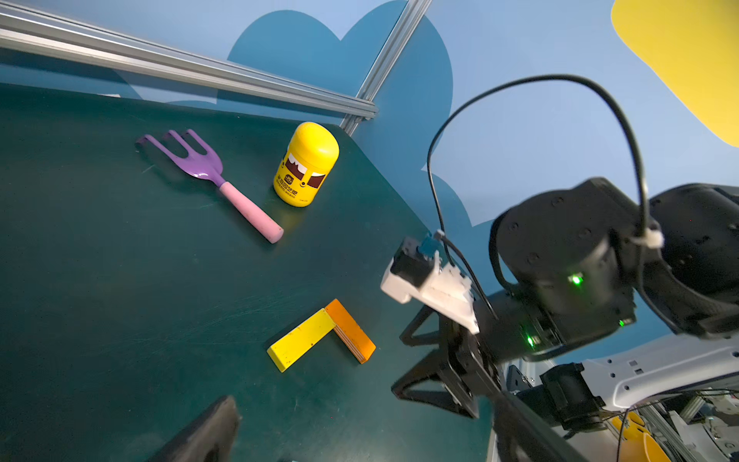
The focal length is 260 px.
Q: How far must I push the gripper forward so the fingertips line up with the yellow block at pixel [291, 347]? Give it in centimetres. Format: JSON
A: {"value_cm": 14.4}
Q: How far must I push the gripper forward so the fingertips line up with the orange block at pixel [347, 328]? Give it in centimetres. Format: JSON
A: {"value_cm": 19.5}
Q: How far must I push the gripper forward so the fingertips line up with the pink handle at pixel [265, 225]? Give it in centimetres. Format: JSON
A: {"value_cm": 26.0}
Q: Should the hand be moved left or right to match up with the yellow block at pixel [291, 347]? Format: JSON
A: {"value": "left"}
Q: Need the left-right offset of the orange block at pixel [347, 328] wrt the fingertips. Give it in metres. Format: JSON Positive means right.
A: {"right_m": -0.023}
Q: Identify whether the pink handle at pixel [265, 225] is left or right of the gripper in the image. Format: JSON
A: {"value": "left"}
